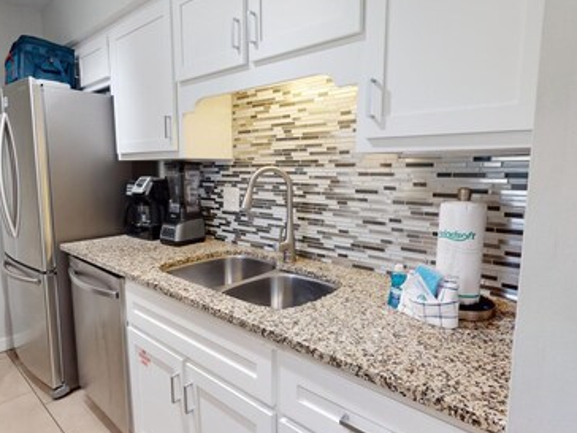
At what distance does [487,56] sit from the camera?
85cm

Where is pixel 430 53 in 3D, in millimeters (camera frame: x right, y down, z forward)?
(333, -386, 930)

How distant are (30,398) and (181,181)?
148cm

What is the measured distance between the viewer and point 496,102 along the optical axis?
0.84 metres

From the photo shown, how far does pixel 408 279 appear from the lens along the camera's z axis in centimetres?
107

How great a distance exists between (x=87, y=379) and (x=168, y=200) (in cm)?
102

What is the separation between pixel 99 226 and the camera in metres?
2.12

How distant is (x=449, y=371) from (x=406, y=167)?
0.73 meters

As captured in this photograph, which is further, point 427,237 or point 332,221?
point 332,221

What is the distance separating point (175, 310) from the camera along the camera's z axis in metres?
1.29

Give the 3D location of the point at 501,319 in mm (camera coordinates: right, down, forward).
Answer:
(553, 269, 1029)

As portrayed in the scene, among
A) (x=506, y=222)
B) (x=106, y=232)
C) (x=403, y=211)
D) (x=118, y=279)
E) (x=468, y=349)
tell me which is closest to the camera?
(x=468, y=349)

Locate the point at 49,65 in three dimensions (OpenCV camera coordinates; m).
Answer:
(-1.44, -0.90, 2.25)

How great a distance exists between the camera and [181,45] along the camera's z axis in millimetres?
1593

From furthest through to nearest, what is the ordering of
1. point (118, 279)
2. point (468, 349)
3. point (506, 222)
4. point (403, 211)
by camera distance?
point (118, 279) → point (403, 211) → point (506, 222) → point (468, 349)

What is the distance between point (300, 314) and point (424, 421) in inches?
15.9

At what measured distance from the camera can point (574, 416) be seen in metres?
0.50

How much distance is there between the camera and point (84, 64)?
230 cm

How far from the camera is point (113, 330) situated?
1.67 metres

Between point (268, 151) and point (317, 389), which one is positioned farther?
point (268, 151)

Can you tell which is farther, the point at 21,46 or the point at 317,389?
the point at 21,46

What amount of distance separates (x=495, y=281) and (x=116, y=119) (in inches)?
76.3

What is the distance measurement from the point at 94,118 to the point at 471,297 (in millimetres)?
1994
